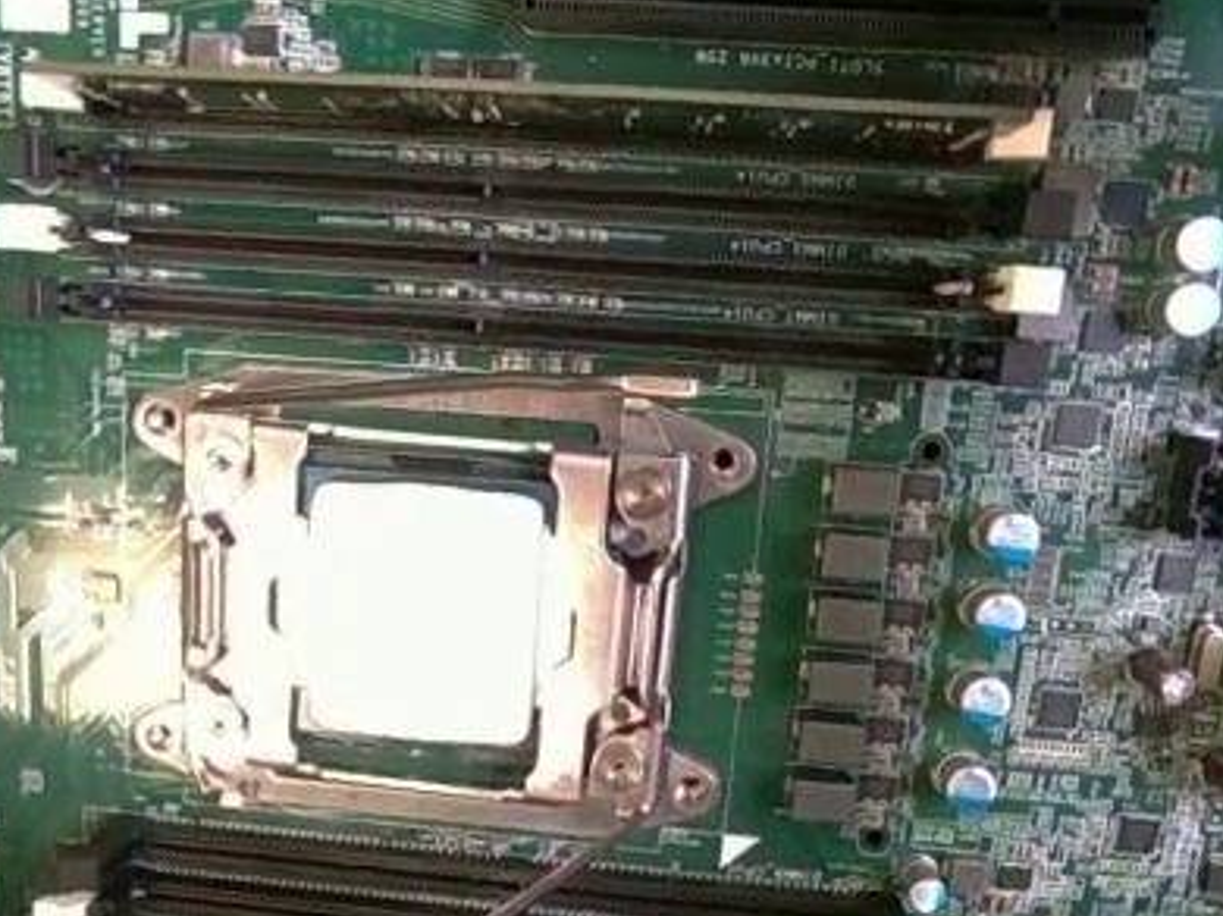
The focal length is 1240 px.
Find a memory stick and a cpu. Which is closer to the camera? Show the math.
Memory stick: pixel (537, 98), depth ≈ 16.2 cm
Cpu: pixel (412, 607), depth ≈ 20.1 cm
Comparison: 16.2 < 20.1
Closer: memory stick
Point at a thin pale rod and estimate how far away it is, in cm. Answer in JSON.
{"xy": [493, 914], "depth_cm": 19.9}
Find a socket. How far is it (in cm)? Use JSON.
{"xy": [650, 628], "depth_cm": 20.0}
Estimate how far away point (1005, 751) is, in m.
0.205
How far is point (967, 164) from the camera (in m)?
0.179
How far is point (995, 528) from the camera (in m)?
0.188
